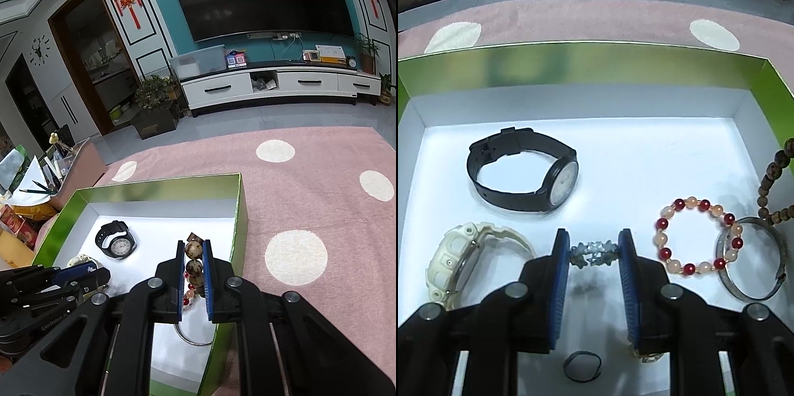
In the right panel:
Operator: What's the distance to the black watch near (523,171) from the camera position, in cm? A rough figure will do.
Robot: 19 centimeters.
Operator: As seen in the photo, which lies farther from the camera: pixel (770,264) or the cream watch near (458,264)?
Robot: Pixel (770,264).
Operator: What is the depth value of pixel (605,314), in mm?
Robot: 157 millimeters.
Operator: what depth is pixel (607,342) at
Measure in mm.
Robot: 150 millimeters.
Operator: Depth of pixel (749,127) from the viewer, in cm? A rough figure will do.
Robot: 21 centimeters.
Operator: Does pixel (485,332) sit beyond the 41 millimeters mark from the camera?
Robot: Yes.
